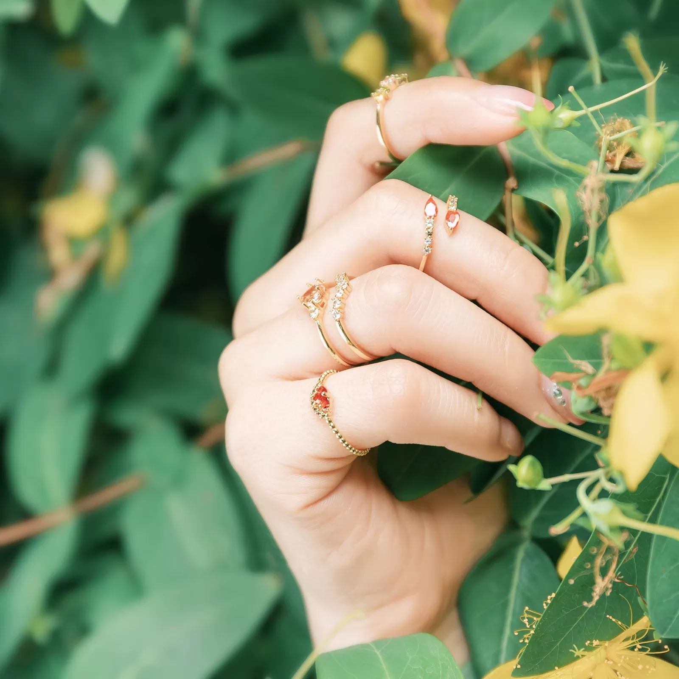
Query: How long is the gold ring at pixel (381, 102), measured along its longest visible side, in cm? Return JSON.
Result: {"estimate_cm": 2.0}
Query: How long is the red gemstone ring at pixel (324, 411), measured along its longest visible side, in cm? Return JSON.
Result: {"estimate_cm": 1.8}
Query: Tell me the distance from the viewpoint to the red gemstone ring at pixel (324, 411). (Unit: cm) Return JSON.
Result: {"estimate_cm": 20.0}
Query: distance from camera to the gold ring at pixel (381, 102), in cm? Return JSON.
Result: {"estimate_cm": 21.3}
